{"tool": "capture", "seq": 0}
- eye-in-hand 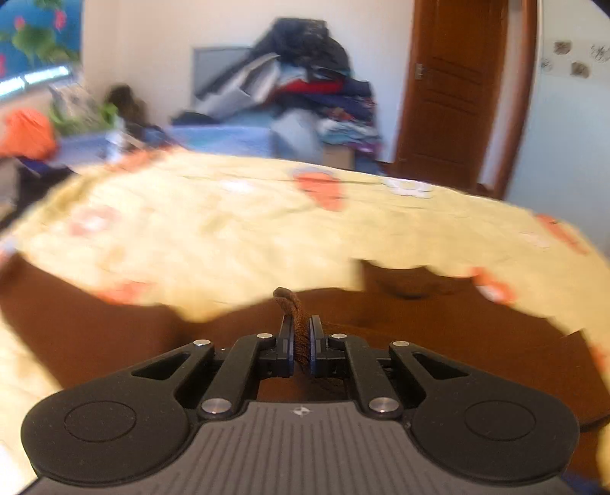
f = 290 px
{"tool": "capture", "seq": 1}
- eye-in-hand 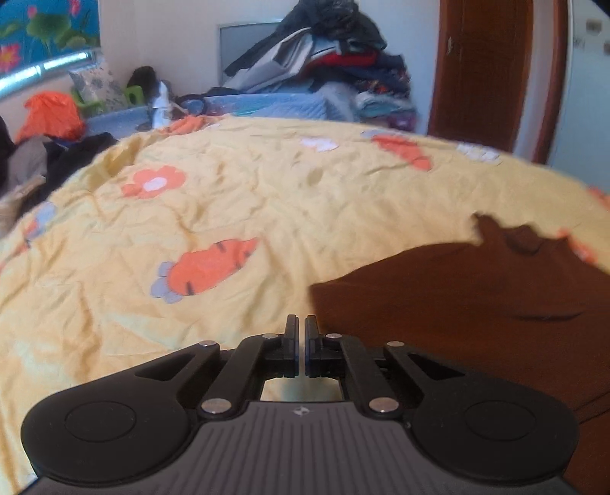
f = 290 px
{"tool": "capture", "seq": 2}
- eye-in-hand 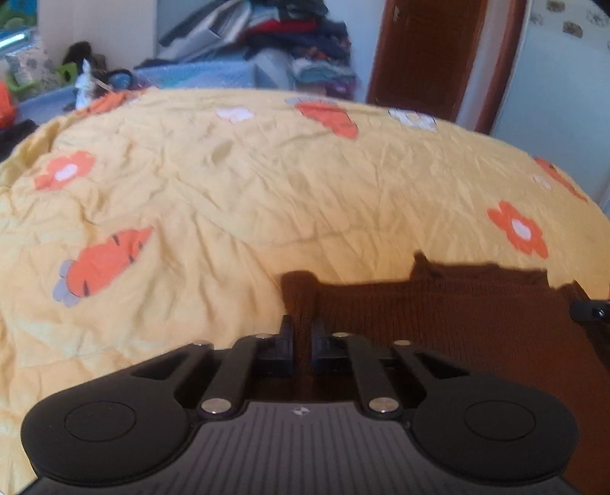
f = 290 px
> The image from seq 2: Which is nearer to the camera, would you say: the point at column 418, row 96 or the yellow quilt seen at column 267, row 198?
yellow quilt seen at column 267, row 198
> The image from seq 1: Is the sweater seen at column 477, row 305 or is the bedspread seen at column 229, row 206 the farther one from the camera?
bedspread
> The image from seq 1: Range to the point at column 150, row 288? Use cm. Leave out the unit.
20.4
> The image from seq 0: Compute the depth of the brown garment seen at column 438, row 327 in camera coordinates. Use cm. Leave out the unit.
24.0
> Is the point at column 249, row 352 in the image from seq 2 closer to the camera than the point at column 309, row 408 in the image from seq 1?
No.
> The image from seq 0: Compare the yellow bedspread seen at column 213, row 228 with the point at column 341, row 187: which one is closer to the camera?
yellow bedspread seen at column 213, row 228
